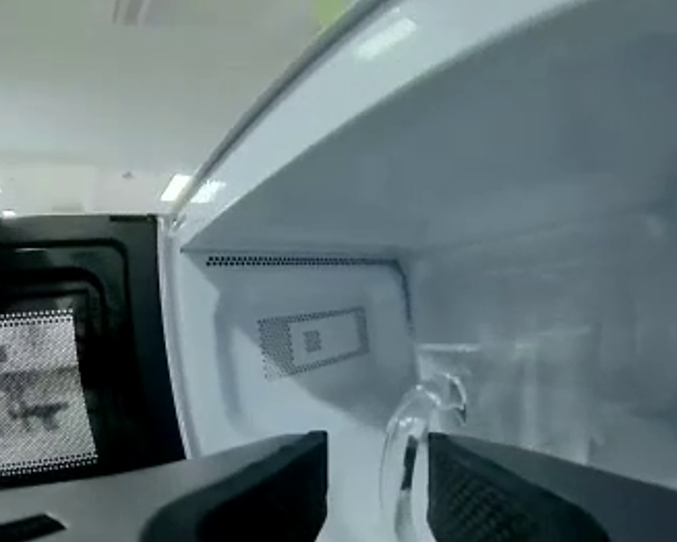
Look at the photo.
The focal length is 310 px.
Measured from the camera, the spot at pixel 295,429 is 10.6 inches away.
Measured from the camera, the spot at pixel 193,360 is 8.5 inches away.
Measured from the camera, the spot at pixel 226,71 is 98.2 inches away.
